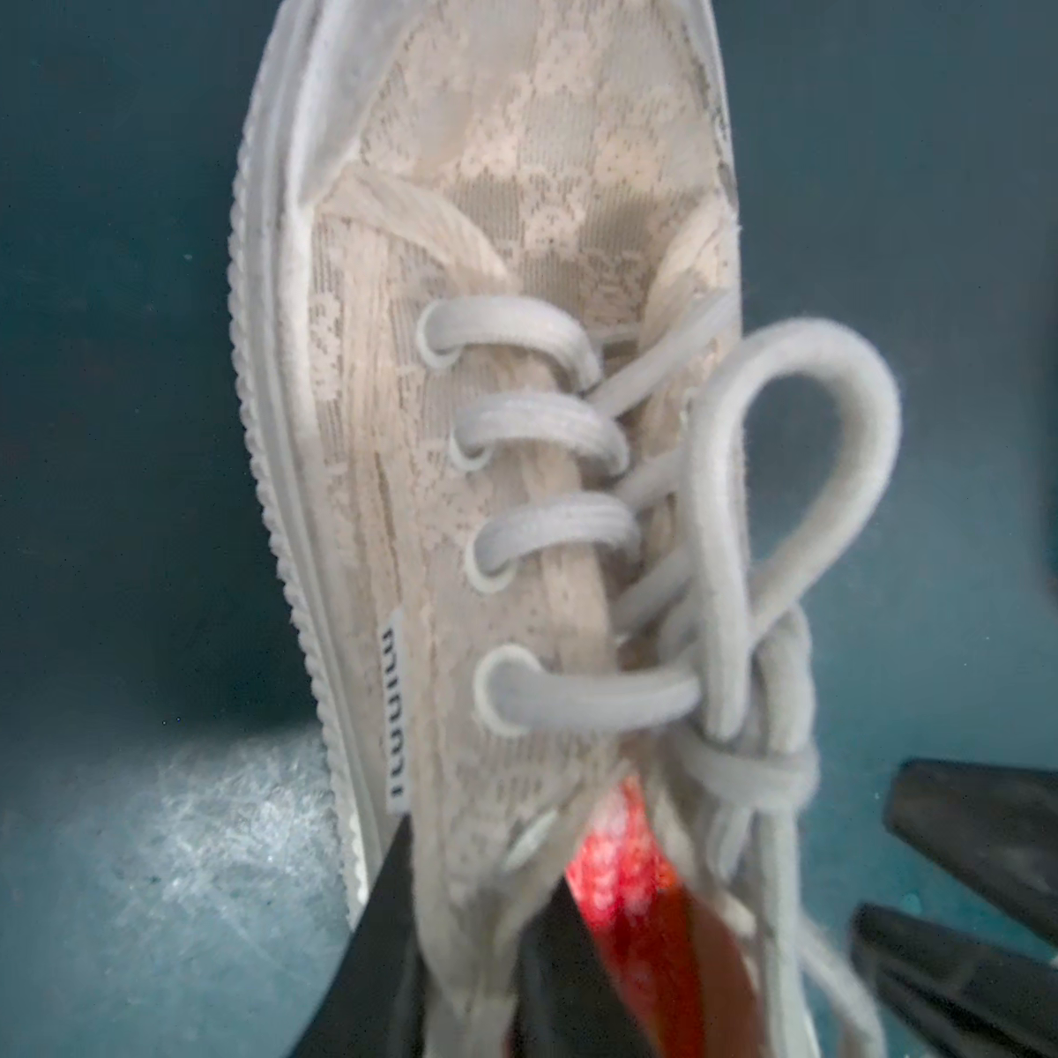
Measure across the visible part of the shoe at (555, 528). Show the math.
Actual size ≈ 9.5 cm
Edges: (269, 528), (859, 528)
Size in the image = 859 - 269 = 590 px
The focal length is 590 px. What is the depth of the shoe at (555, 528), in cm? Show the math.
Distance from the camera = focal length * actual size / size in the image = 590 * 9.5 / 590 = 9.5 cm
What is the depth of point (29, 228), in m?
0.112
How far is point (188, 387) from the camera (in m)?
0.122
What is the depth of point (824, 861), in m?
0.185
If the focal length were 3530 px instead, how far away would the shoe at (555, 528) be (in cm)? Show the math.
Distance from the camera = focal length * actual size / size in the image = 3530 * 9.5 / 590 = 56.8 cm
